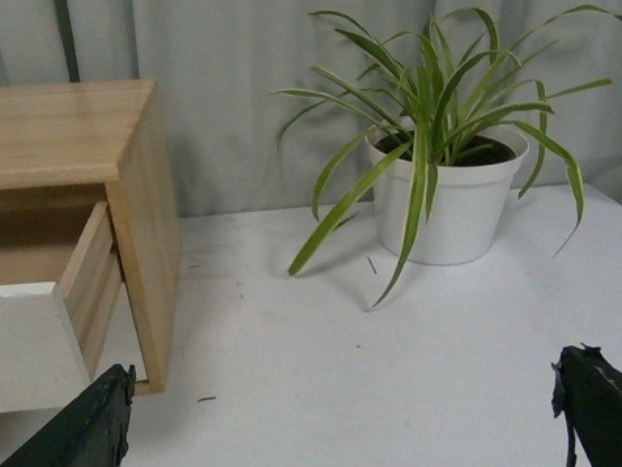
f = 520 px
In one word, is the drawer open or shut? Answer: Open
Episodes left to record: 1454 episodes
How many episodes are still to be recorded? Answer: 1454 episodes
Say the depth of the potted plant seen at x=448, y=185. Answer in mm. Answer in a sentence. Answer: In this image, the depth of the potted plant seen at x=448, y=185 is roughly 556 mm.
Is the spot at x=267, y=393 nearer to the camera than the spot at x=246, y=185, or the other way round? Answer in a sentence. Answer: Of the spot at x=246, y=185 and the spot at x=267, y=393, the lower depth value goes to the spot at x=267, y=393.
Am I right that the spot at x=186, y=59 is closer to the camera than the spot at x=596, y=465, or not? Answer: no
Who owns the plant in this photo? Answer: I can't tell who owns the plant from the photo.
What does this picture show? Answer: A wooden cabinet with a white-fronted drawer and a leafy plant in a white pot sit on a white surface in front of a pale curtain, with dark gripper fingers at the lower edges.
